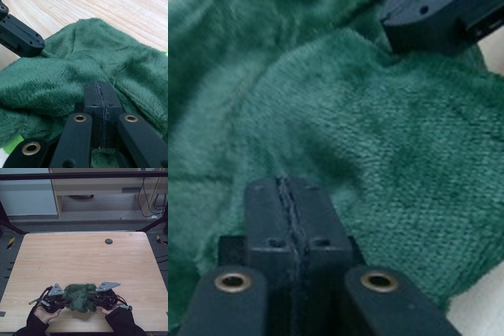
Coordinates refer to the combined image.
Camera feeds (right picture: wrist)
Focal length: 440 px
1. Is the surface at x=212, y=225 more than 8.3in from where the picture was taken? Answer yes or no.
no
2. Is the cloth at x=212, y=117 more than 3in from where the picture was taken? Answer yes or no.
yes
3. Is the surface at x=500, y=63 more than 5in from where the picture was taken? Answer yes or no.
yes
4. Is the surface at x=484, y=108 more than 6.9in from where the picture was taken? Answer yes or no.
no
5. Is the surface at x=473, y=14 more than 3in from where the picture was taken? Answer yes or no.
yes
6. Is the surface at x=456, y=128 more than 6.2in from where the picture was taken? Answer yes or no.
no
